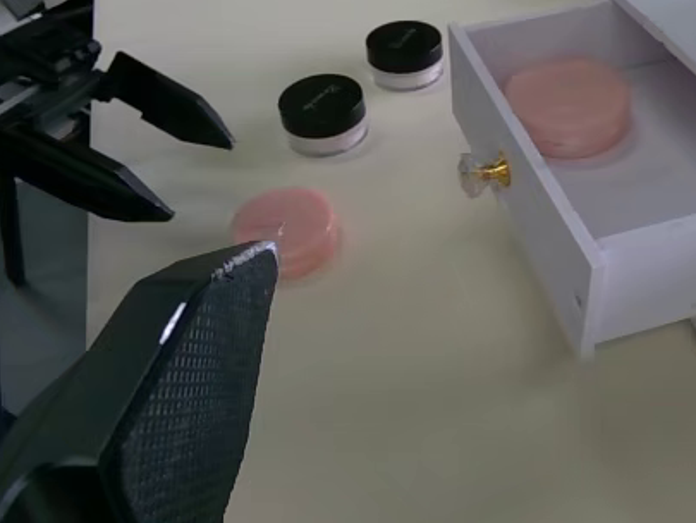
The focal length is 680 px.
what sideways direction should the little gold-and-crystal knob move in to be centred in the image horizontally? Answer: left
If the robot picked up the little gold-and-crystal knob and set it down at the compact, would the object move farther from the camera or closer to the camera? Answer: farther
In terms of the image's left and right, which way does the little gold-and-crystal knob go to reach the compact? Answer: left
